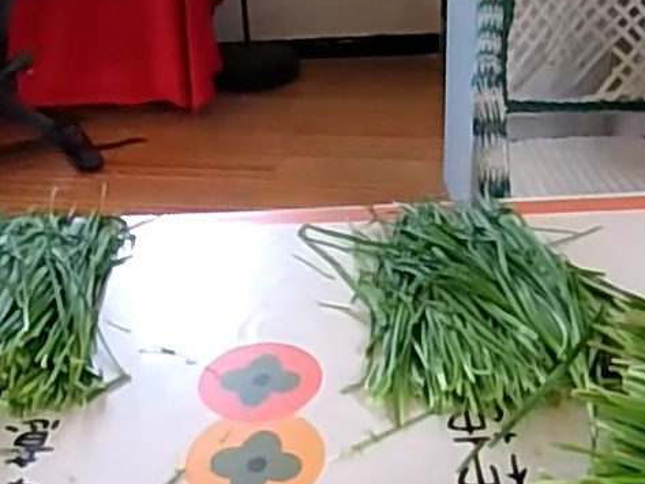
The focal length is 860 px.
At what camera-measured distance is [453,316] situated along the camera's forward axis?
711 mm

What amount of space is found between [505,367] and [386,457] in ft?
0.40

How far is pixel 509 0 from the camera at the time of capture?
73.09 inches

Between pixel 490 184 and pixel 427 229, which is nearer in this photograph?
pixel 427 229

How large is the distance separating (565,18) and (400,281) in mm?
1353

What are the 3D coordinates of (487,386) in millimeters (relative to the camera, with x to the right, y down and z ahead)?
(123, 107, 633)

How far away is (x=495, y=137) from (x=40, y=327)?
1057 millimetres

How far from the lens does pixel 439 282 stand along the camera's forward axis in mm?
758

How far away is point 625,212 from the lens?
886 mm

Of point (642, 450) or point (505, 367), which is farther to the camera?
point (505, 367)

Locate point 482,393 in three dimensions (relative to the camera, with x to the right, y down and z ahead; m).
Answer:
(0.118, 0.112, 0.629)

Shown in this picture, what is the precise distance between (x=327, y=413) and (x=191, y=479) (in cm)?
11.2

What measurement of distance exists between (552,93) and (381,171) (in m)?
0.85

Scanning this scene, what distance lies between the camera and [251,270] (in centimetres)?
84.6

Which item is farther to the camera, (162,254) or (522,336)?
(162,254)

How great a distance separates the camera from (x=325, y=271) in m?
0.82

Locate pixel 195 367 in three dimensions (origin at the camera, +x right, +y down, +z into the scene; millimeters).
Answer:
(-102, 102, 698)

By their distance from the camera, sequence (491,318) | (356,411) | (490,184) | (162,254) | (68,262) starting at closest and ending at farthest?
(356,411), (491,318), (68,262), (162,254), (490,184)

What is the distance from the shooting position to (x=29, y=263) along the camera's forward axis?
2.559ft

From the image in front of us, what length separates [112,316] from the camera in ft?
2.53

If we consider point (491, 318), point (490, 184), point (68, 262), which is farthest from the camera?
point (490, 184)

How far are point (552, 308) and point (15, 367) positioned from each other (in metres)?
0.43

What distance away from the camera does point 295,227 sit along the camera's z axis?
913 mm
